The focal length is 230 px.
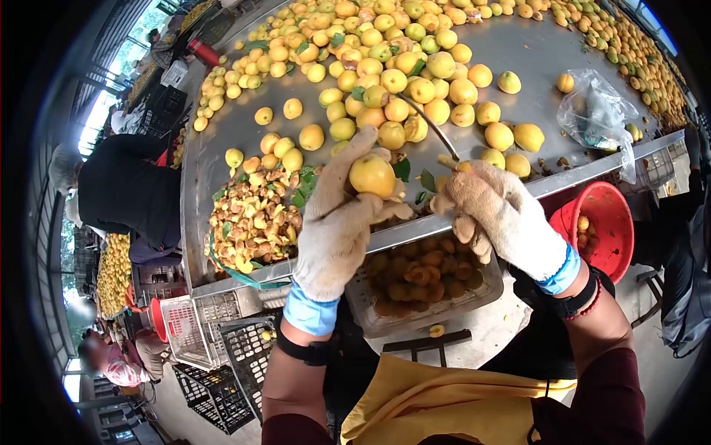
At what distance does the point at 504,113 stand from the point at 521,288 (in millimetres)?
332

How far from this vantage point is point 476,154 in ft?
1.236

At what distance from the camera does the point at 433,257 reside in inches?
22.67

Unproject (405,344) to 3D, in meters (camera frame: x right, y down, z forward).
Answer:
(0.106, 0.416, 0.730)

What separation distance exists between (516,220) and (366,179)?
13.9 cm

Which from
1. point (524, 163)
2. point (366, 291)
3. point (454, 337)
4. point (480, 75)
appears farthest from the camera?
point (454, 337)

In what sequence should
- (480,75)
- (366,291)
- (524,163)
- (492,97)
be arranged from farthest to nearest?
(366,291) → (492,97) → (480,75) → (524,163)

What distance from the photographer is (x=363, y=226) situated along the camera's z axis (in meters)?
0.212

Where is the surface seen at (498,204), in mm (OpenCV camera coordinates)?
(99, -19, 165)

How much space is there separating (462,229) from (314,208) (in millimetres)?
145

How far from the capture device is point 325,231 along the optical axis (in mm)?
201

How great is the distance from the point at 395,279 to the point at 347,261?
40.0 centimetres

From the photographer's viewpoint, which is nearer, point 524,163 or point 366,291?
point 524,163

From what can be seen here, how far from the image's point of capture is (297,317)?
0.222 meters

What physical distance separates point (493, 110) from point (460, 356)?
785 millimetres

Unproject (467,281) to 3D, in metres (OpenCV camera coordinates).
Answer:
(0.238, 0.142, 0.552)

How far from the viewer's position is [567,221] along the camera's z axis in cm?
47.0

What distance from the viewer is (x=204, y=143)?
0.580 m

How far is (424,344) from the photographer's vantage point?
2.330ft

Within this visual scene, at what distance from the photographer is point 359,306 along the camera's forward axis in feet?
1.780

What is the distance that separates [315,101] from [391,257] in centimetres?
46.0
